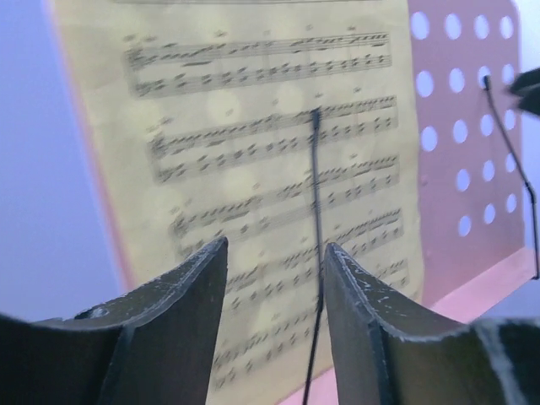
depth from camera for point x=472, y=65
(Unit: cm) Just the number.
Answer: 30.8
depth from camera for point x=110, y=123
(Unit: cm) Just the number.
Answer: 17.0
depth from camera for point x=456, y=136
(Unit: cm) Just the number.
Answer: 30.5
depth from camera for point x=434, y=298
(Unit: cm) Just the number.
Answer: 30.9
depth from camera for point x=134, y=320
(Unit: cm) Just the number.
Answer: 7.0
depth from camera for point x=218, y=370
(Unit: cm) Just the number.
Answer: 20.8
